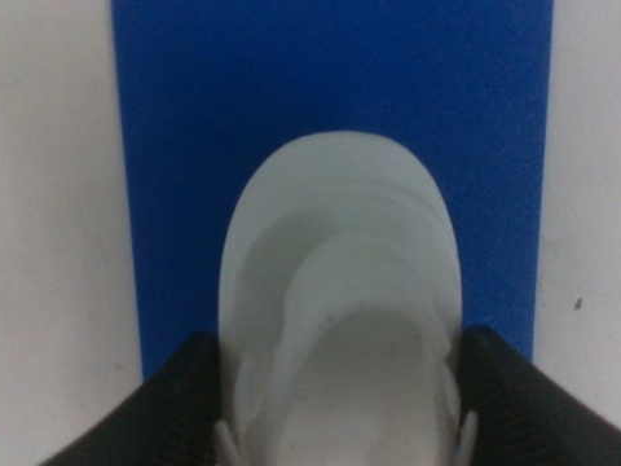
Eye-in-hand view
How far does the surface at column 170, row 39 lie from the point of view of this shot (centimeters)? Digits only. 13.4
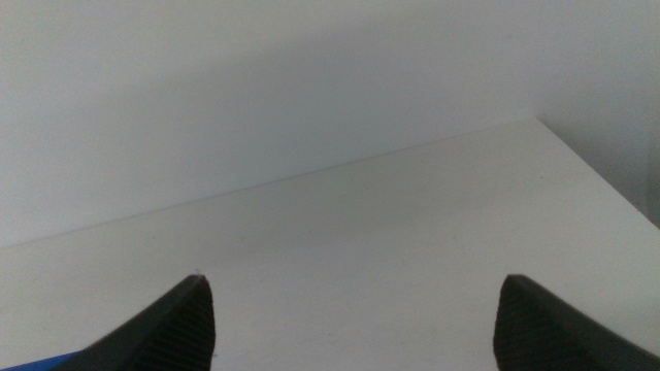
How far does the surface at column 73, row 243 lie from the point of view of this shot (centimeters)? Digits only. 68.7
